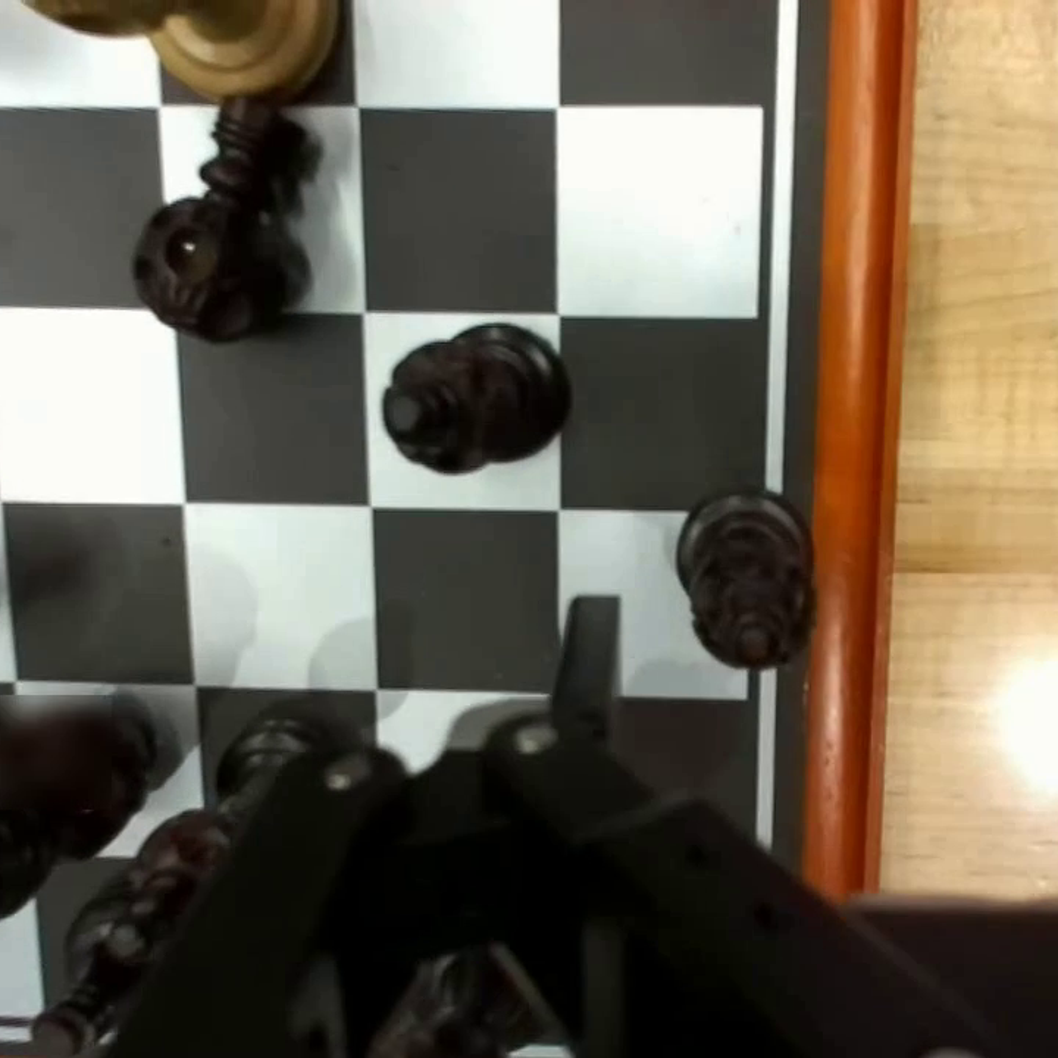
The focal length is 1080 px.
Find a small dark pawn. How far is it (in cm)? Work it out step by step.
Location: (476, 401)
Edges: (453, 338), (498, 462)
Size in pixels = sqrt((498 - 453)**2 + (462 - 338)**2) = 132 px
Physical size ~ 2.2 cm
Depth = focal length * physical size / size in pixels = 1080 * 2.2 / 132 = 18.0 cm
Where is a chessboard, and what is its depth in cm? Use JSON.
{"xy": [560, 188], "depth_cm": 21.2}
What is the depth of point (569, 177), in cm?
21.1
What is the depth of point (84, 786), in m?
0.208
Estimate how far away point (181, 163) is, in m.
0.214
